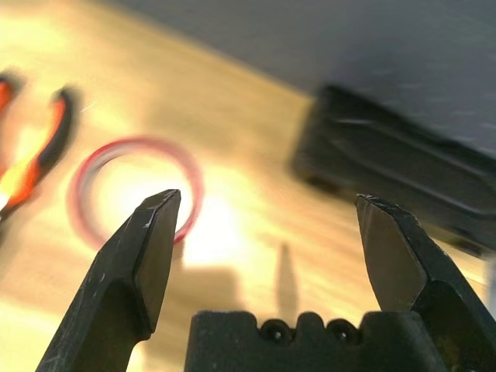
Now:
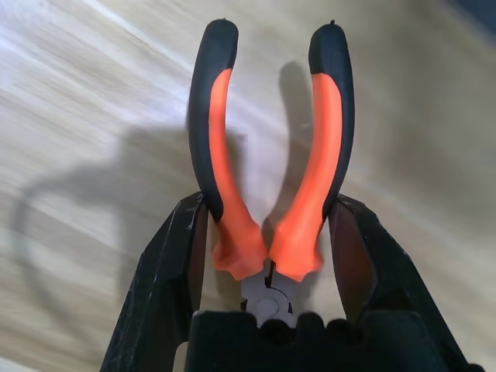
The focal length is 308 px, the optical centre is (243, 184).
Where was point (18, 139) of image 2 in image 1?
out of view
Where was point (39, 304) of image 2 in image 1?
out of view
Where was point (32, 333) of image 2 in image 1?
out of view
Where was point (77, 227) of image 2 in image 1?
out of view
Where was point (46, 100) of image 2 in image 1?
out of view
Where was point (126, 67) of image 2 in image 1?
out of view
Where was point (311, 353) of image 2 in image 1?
on the gripper
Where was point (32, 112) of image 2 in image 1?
out of view
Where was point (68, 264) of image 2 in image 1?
out of view
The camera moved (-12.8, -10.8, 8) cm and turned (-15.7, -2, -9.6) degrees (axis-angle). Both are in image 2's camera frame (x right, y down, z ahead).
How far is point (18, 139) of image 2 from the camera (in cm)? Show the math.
Same point in image 1: out of view, so can't triangulate
Estimated depth: about 11.8 cm
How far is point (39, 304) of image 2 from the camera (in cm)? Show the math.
Same point in image 1: out of view, so can't triangulate
Estimated depth: about 12.0 cm
